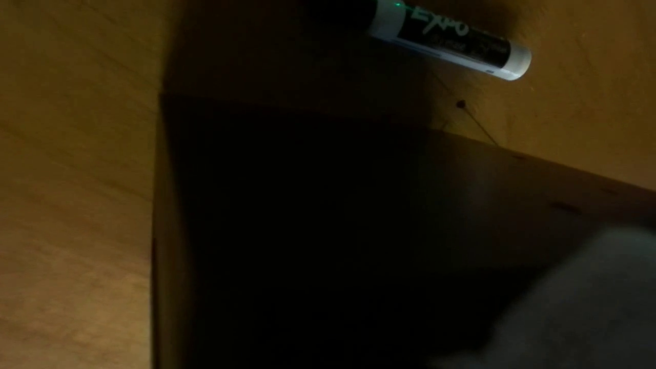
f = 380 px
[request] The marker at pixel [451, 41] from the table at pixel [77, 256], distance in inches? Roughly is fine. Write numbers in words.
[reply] Seven inches
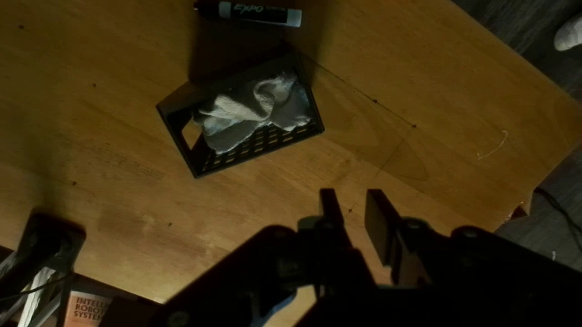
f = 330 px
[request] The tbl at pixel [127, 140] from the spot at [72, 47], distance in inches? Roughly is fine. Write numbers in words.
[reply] Five inches
